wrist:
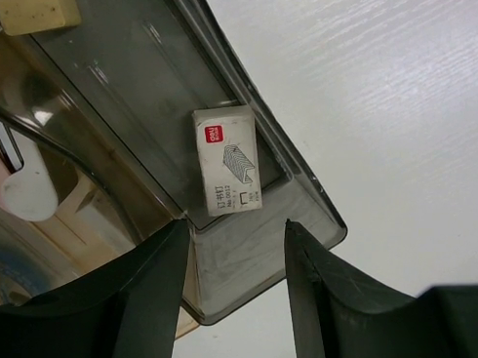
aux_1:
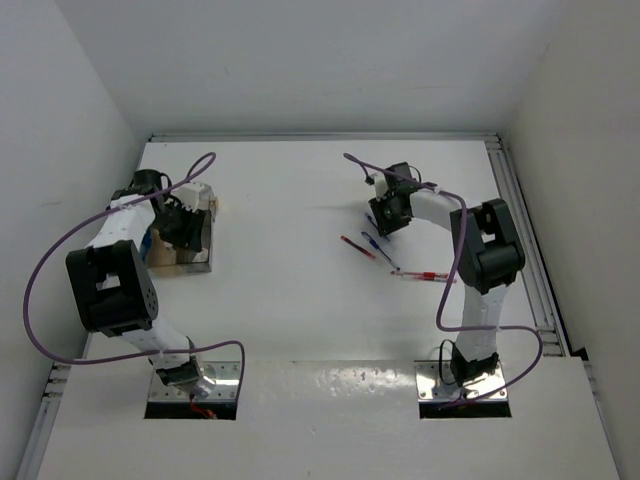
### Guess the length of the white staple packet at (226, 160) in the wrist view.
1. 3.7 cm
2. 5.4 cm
2

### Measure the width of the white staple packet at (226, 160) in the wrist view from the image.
2.9 cm

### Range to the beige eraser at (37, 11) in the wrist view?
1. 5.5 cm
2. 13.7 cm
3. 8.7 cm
2

